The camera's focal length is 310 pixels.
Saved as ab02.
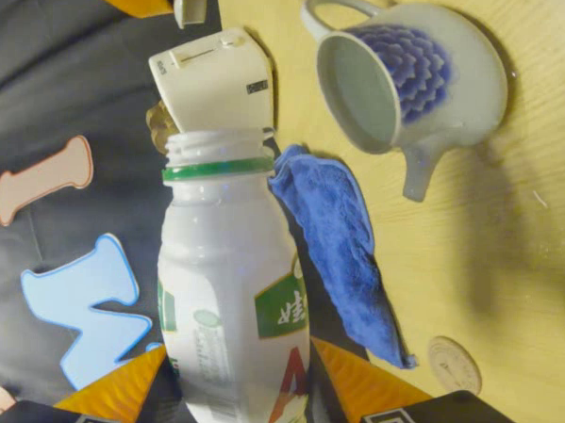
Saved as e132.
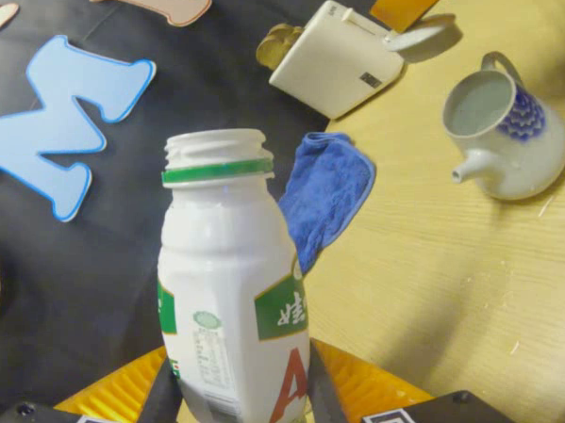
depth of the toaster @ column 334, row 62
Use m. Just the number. 0.415
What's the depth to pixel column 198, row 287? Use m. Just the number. 0.086
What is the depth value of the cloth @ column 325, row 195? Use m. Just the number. 0.401
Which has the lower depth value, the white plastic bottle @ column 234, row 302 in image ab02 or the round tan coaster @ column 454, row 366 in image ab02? white plastic bottle
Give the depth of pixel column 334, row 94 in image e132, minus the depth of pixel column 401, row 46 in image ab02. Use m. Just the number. 0.414
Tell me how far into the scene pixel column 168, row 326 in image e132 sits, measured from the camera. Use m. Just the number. 0.093
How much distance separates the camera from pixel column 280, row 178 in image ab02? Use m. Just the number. 0.440
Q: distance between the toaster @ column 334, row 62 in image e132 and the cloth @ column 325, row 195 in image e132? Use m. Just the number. 0.240
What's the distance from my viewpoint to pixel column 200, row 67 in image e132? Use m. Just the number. 0.512
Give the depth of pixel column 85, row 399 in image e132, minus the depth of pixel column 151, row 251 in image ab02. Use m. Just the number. -0.457
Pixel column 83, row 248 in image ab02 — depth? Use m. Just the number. 0.509
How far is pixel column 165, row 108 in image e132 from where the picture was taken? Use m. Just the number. 0.506
